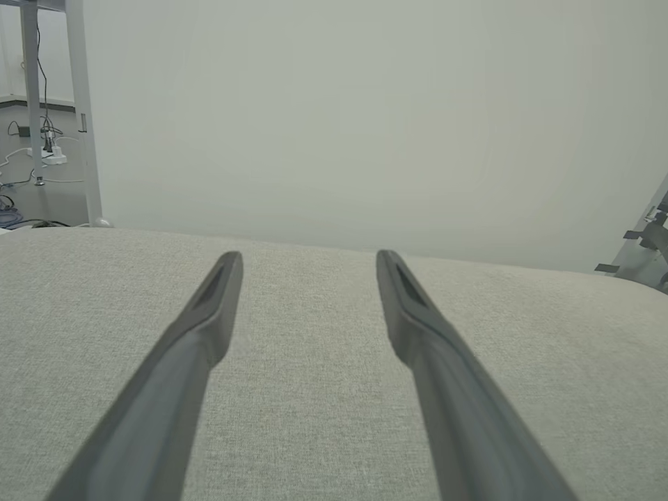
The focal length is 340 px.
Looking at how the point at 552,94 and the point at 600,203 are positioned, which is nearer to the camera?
the point at 552,94

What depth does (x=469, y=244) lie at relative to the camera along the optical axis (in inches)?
31.11

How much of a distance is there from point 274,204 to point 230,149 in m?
0.14

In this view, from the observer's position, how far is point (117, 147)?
0.59 meters

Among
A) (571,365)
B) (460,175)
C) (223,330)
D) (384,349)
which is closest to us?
(223,330)

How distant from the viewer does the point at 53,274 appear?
1.043 ft

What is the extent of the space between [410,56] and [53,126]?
102.15 inches

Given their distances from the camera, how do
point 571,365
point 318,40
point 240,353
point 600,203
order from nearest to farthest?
point 240,353 < point 571,365 < point 318,40 < point 600,203

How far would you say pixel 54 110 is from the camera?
2.43 meters

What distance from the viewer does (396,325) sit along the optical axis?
0.09 meters

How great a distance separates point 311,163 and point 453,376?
0.62 m

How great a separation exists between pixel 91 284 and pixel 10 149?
6.647 ft

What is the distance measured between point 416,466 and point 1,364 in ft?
1.00

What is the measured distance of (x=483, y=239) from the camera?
2.587ft

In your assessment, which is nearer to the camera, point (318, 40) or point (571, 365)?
point (571, 365)

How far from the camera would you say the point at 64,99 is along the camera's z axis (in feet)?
7.81

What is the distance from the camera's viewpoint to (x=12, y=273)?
0.31 m

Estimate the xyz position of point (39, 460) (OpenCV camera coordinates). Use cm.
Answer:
(-17.3, 12.6, 17.8)

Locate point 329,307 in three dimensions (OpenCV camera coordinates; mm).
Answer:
(-5, 58, 355)

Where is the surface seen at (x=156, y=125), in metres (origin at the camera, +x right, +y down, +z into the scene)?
(-0.326, -0.232, 0.583)

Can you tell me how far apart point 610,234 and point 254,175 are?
0.81 metres

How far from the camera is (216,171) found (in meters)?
0.64

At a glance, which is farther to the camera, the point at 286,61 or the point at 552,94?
the point at 552,94
